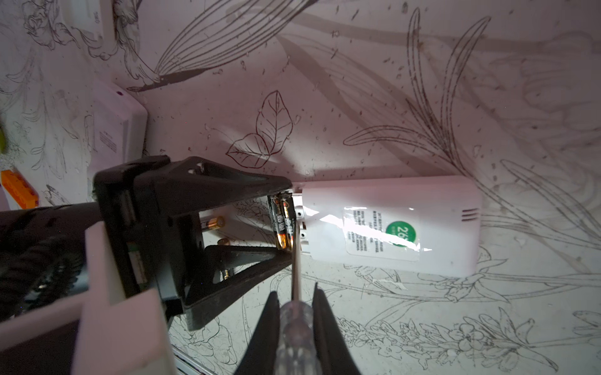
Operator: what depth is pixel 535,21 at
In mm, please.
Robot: The camera is 93 millimeters from pixel 535,21.
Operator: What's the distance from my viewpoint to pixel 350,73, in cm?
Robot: It's 12.6 centimeters away.
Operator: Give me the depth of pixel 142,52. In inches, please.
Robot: Looks like 7.0 inches.
